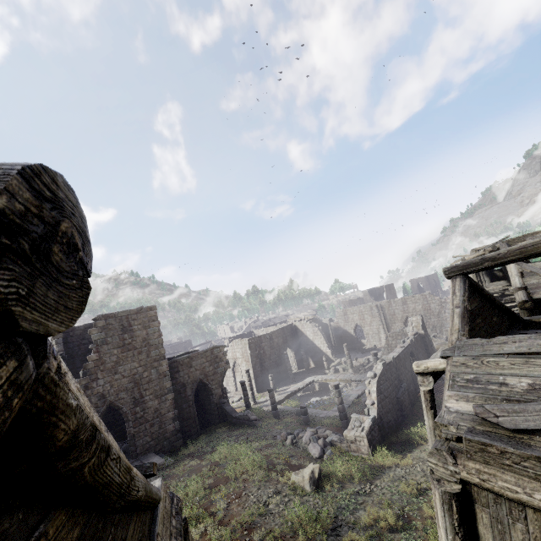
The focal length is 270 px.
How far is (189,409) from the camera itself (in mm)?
21766

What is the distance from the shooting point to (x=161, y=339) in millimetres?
20562

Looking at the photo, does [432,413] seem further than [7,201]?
Yes

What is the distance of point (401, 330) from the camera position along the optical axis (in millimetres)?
31734

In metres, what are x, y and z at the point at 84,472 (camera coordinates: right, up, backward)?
(-0.82, -0.88, -1.19)

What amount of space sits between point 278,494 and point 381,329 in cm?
3563

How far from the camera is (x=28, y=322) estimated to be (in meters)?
0.59

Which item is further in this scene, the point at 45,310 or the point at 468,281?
the point at 468,281

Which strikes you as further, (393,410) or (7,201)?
(393,410)

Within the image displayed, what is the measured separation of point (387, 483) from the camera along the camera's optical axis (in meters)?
11.7

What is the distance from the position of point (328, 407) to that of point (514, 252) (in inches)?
867

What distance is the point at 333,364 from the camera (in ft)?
120

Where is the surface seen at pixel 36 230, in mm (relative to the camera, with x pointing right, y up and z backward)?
(-550, 94, -636)

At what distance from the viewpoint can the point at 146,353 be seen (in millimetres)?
19703

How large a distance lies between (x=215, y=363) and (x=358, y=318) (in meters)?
29.0

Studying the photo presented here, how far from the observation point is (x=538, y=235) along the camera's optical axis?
53.8 feet

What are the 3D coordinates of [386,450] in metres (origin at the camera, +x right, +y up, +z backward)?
(5.91, -9.17, -13.75)

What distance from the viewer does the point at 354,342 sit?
1823 inches

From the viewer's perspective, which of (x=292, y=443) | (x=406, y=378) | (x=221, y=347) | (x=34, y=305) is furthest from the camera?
(x=221, y=347)

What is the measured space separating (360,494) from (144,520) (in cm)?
1167

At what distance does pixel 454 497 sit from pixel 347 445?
12229 millimetres

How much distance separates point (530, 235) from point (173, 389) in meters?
26.7

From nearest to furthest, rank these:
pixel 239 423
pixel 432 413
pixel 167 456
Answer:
pixel 432 413, pixel 167 456, pixel 239 423
